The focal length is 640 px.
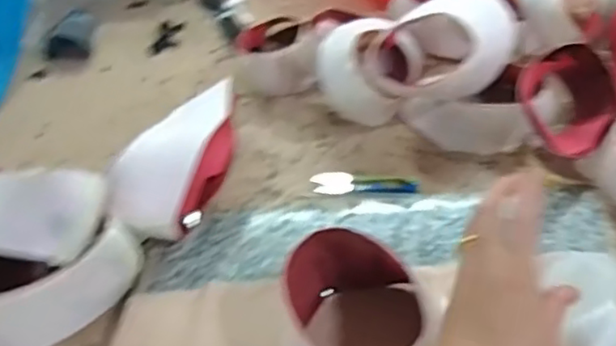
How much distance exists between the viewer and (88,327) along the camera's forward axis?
0.562m

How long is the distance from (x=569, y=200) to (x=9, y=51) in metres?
0.662

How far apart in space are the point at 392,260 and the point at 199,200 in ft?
0.719

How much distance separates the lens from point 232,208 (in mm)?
613

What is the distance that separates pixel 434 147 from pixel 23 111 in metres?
0.460

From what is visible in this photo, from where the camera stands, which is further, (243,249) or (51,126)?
(51,126)

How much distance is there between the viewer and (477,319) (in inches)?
15.22

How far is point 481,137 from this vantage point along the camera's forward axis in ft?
2.090

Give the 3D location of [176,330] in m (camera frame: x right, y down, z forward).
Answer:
(-0.094, 0.116, 0.525)

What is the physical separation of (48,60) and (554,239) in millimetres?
645

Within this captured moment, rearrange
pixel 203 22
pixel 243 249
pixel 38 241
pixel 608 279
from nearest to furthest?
pixel 608 279 < pixel 38 241 < pixel 243 249 < pixel 203 22

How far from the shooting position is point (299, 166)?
65.7 cm

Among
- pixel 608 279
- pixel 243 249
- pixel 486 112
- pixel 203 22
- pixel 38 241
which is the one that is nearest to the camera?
pixel 608 279

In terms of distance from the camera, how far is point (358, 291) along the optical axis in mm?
528

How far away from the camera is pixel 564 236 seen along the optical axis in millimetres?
527

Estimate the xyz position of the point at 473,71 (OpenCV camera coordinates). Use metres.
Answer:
(0.167, -0.102, 0.623)

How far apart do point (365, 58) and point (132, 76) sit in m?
0.340

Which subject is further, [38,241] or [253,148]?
[253,148]

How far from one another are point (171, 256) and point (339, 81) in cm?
21.5

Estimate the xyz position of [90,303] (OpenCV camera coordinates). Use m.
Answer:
(-0.163, 0.098, 0.553)

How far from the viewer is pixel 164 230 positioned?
0.559 meters

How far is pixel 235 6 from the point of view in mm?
881

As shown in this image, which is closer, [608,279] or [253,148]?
[608,279]
